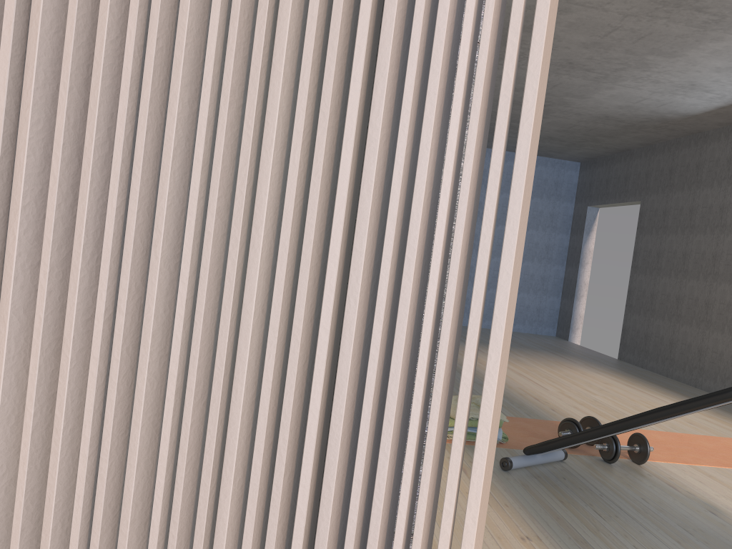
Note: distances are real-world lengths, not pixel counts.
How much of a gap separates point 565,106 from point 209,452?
265 inches

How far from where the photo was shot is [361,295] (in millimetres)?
736

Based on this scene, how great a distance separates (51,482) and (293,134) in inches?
18.5

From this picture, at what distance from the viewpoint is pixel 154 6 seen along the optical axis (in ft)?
2.25

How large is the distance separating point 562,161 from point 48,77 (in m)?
9.96

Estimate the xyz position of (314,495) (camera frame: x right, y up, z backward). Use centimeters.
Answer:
(-6, -27, -76)

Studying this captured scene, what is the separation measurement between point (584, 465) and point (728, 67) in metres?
3.46

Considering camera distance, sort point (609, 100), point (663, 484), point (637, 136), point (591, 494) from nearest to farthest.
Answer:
point (591, 494) < point (663, 484) < point (609, 100) < point (637, 136)

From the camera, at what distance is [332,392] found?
2.57ft

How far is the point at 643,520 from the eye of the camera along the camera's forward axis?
2.73 meters

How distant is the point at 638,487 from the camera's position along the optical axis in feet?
10.4

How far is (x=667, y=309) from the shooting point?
729 cm

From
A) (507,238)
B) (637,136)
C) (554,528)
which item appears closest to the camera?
(507,238)

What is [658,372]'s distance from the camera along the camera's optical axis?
7316mm

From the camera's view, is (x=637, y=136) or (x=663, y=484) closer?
(x=663, y=484)

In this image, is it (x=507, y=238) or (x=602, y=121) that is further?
(x=602, y=121)

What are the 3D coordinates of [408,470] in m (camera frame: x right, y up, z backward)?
(0.05, -0.23, -0.75)

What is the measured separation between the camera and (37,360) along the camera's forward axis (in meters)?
0.69

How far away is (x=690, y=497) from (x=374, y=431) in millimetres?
2987

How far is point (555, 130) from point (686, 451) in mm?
4908

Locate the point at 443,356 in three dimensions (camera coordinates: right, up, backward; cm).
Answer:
(9, -10, -75)

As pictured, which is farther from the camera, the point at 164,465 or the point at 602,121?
the point at 602,121

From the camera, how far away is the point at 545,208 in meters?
9.92
